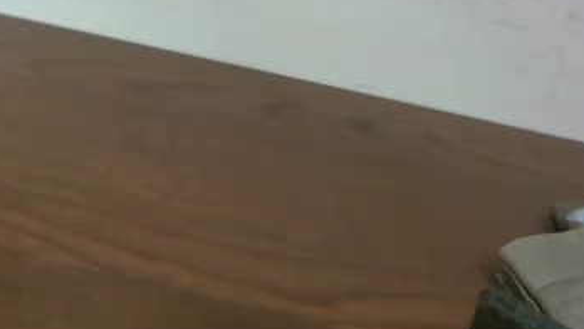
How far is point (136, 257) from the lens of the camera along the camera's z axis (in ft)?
1.09

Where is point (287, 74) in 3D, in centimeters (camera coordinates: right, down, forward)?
(-0.6, -10.2, 62.0)

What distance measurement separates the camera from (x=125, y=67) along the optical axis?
539 mm

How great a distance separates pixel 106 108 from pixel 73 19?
7.43 inches

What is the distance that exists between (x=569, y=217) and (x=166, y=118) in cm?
33.0

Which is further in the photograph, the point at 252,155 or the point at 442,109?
the point at 442,109

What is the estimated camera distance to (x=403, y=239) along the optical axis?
419mm

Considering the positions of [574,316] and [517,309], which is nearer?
[517,309]

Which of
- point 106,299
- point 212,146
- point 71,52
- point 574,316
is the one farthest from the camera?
point 71,52

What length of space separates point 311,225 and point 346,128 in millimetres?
164

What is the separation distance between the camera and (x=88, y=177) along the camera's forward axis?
38.3 centimetres

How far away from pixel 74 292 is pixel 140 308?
0.125 ft

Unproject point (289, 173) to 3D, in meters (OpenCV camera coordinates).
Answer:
(-0.004, 0.007, 0.453)

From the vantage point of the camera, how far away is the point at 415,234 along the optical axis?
1.406ft

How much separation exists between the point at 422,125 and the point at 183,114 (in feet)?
0.83

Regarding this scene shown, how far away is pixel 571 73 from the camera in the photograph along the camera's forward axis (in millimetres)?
614

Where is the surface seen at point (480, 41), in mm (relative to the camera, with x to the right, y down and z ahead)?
(193, -129, 596)

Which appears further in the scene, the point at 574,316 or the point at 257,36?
the point at 257,36

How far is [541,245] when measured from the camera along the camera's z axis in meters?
0.38

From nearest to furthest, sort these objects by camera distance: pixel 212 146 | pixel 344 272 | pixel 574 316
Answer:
pixel 574 316, pixel 344 272, pixel 212 146

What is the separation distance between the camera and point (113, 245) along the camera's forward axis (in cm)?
33.4

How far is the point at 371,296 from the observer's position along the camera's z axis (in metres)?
0.36

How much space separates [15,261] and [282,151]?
243 mm
